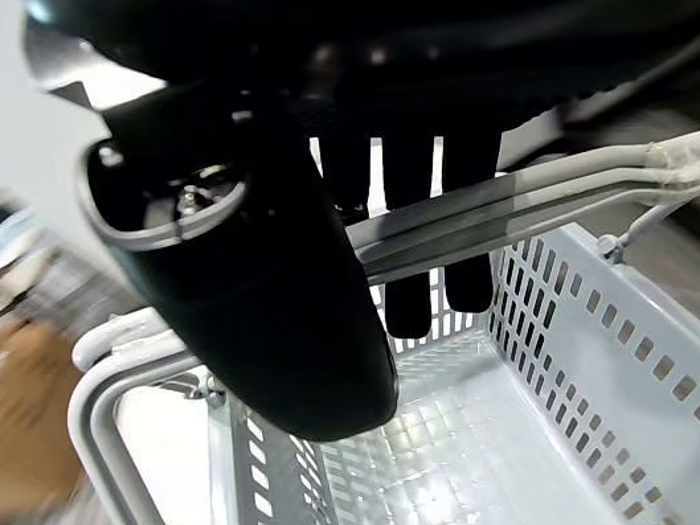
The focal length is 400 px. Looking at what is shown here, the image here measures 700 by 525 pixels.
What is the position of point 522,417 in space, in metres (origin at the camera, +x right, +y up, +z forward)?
(0.154, -0.138, 0.348)

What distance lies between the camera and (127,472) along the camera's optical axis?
12.3 centimetres

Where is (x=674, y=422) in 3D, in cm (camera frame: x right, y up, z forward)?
(18.1, -8.9, 21.2)

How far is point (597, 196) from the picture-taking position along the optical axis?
0.314 feet

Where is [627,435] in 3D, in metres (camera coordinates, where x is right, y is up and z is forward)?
(0.182, -0.113, 0.252)

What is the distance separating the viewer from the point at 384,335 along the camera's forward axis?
7.6cm

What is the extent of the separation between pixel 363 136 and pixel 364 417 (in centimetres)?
5.4

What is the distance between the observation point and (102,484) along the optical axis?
0.120 m

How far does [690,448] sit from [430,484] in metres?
0.190

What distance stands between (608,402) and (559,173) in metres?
0.239

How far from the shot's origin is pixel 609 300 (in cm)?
22.9

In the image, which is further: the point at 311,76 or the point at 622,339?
the point at 622,339

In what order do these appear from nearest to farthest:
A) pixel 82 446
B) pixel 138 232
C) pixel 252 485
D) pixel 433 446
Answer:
1. pixel 138 232
2. pixel 82 446
3. pixel 252 485
4. pixel 433 446

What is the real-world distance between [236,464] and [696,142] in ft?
0.707

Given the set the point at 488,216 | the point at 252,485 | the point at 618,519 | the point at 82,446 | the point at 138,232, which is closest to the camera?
the point at 138,232

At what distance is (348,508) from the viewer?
1.070 ft

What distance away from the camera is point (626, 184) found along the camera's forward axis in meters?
0.098

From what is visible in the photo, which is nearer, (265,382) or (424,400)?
(265,382)

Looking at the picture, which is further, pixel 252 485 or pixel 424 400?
pixel 424 400

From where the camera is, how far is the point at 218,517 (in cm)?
17.7

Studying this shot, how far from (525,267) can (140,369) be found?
280 millimetres

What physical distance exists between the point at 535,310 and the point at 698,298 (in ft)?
1.932

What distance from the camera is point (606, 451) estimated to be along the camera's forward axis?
0.275m
